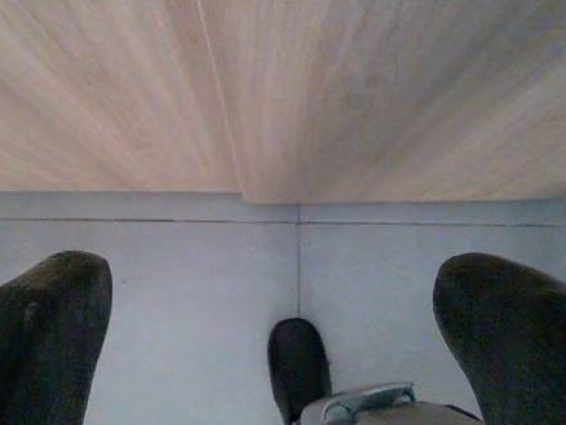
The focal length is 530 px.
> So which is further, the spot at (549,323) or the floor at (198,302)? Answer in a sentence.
Of the spot at (549,323) and the floor at (198,302), the one with the larger depth is the floor at (198,302).
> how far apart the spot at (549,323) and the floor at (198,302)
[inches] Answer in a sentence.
Going straight from the spot at (549,323) to the floor at (198,302) covers 24.5 in.
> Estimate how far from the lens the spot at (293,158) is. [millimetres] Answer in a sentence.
The spot at (293,158) lies at roughly 457 mm from the camera.
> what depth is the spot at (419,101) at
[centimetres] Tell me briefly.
The spot at (419,101) sits 33.8 cm from the camera.
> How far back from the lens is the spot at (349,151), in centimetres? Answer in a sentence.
Along the camera's viewing axis, the spot at (349,151) is 44.3 cm out.
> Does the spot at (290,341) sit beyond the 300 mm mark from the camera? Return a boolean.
true
